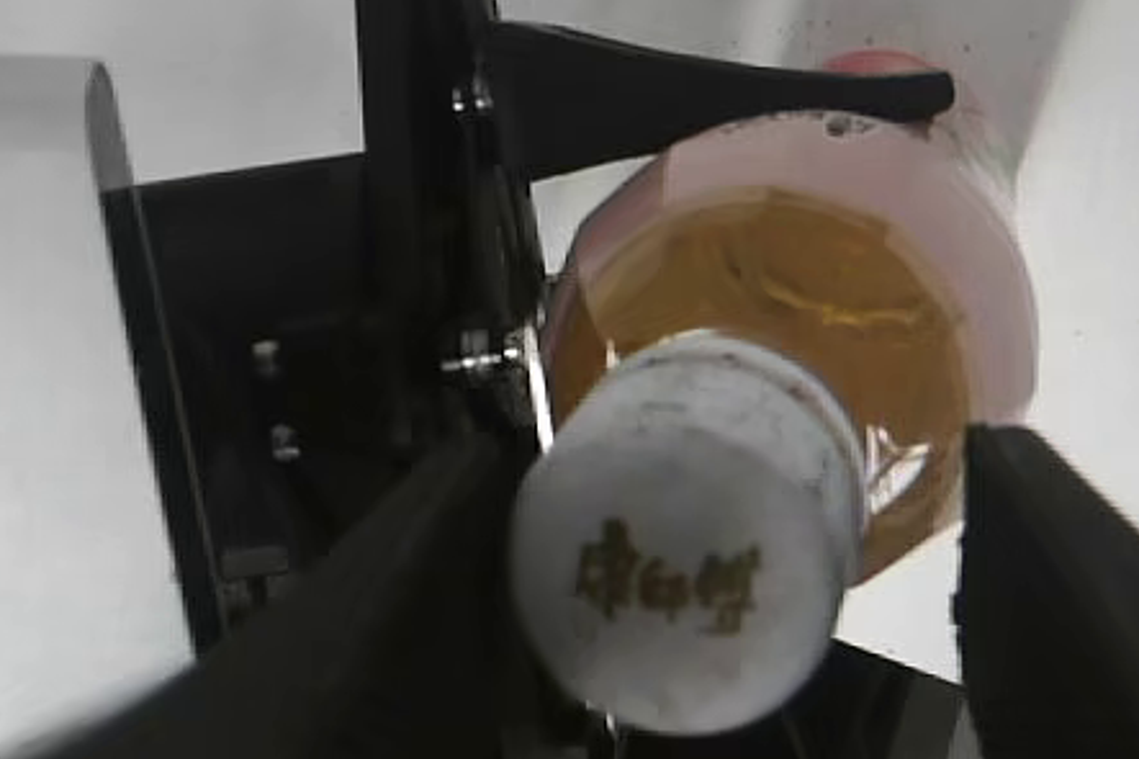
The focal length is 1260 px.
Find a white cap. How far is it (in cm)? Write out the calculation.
Pixel: (692, 513)
Opposite edges: (604, 709), (779, 357)
Apparent size = √((779 - 604)² + (709 - 357)²) = 393 px
Real size ≈ 3.1 cm
Depth = focal length · real size / apparent size = 1260 · 3.1 / 393 = 9.9 cm
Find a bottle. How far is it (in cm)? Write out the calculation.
Pixel: (788, 315)
Opposite edges: (575, 248), (903, 555)
Apparent size = √((903 - 575)² + (555 - 248)²) = 449 px
Real size ≈ 5.0 cm
Depth = focal length · real size / apparent size = 1260 · 5.0 / 449 = 14.0 cm
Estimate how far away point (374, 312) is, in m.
0.165
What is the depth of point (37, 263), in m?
0.114
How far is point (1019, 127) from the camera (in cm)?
30.2
